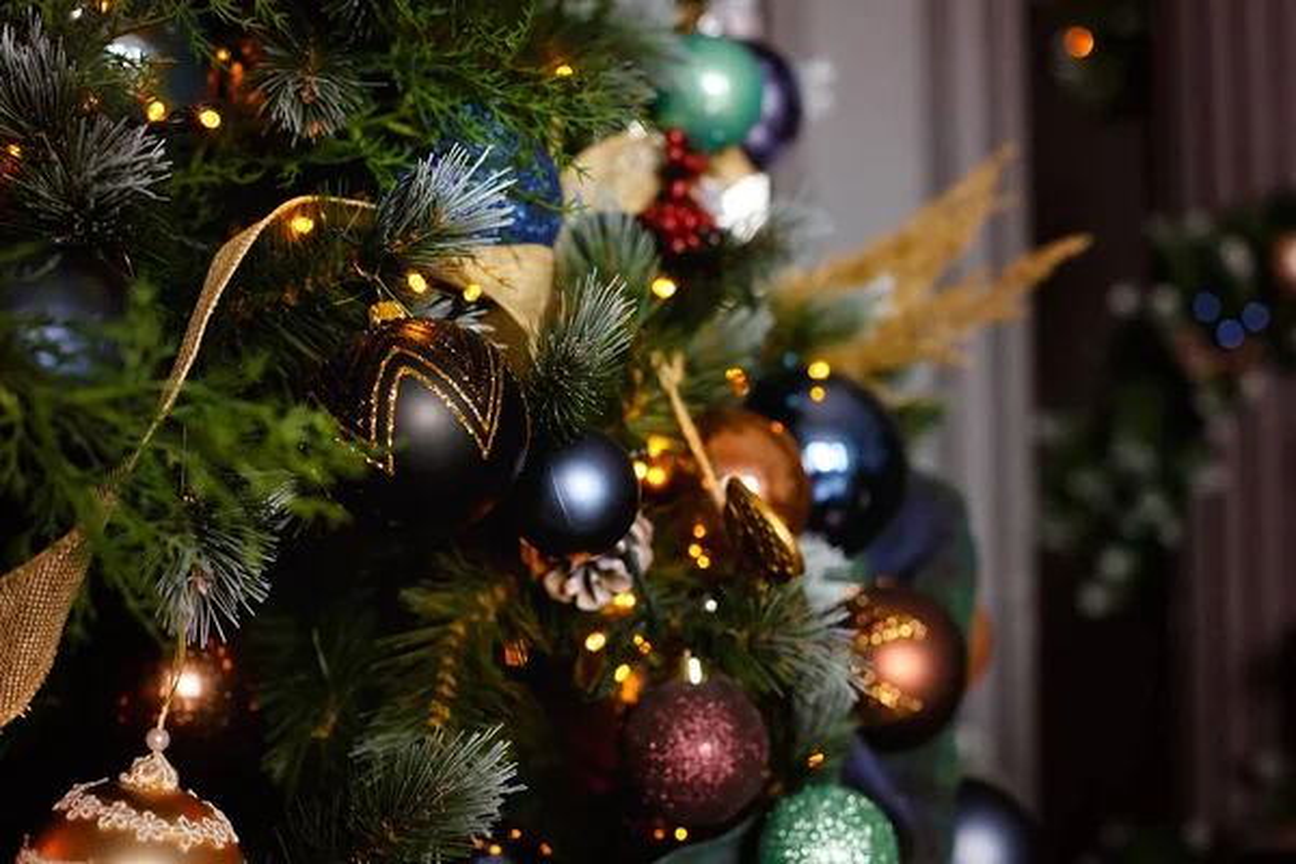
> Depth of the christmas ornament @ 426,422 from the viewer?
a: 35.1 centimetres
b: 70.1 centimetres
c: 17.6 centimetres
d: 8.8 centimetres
b: 70.1 centimetres
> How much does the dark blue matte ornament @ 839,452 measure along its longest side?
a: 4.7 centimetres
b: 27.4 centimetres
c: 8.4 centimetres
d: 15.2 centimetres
c: 8.4 centimetres
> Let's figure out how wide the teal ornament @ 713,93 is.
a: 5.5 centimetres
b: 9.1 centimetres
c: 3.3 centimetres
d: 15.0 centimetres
a: 5.5 centimetres
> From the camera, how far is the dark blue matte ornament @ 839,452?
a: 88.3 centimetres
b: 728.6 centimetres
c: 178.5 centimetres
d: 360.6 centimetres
a: 88.3 centimetres
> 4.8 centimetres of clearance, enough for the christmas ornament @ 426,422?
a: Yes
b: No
b: No
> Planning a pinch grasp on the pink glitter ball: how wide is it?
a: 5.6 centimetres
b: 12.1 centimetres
a: 5.6 centimetres
